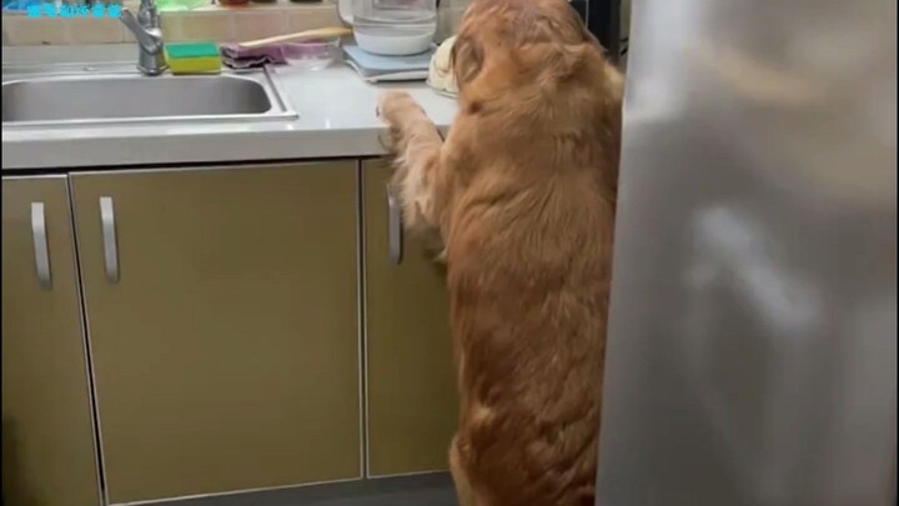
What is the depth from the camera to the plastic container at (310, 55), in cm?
231.1
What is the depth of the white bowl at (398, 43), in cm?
226.0
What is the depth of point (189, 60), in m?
2.21
